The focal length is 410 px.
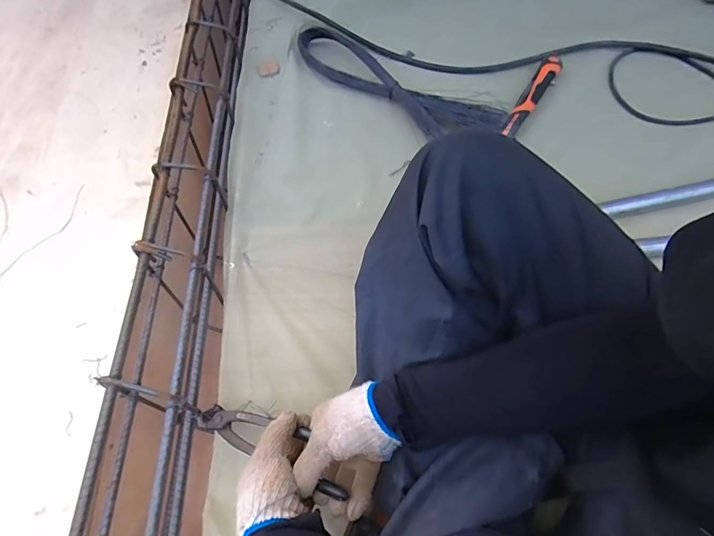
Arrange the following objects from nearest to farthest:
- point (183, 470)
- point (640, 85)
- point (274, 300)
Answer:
point (183, 470) < point (274, 300) < point (640, 85)

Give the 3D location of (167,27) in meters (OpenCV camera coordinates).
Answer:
(-0.405, -0.515, 0.877)

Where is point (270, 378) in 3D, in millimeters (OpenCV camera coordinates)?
(-121, 154, 572)

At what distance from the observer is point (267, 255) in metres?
0.654

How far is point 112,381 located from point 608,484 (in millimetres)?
518

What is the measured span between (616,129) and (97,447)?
0.974 meters

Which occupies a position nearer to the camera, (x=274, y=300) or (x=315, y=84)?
(x=274, y=300)

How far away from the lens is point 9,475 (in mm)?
543

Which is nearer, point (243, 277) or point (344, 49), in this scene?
point (243, 277)

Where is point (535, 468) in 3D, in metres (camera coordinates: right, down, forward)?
(0.181, 0.203, 0.416)

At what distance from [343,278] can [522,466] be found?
34.0 centimetres

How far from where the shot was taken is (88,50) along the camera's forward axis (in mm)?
868

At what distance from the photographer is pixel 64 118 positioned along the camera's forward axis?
2.577 feet

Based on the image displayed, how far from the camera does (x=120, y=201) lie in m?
0.695

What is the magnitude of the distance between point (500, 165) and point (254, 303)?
40.5 centimetres

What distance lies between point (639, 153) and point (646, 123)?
0.055 meters

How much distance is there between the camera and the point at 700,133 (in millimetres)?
760

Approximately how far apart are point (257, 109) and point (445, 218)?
545 mm

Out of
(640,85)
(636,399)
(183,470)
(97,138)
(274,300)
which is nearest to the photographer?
(636,399)

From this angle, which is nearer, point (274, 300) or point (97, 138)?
point (274, 300)

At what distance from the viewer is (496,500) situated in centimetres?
39.3

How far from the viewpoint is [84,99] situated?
2.632ft

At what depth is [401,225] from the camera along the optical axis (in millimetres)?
417
